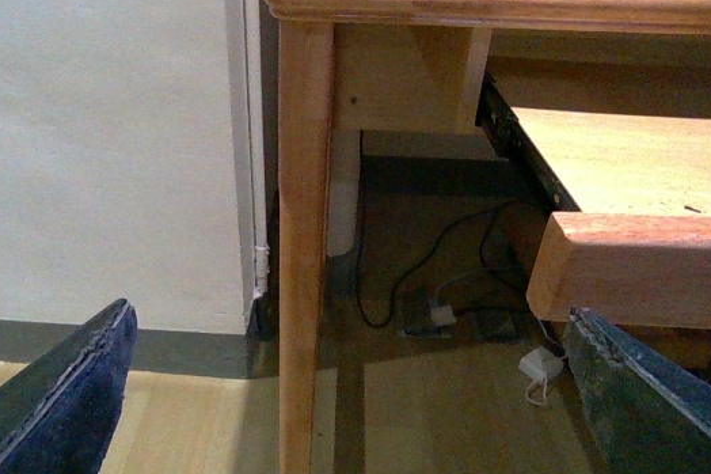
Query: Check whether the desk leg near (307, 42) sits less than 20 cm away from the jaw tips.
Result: no
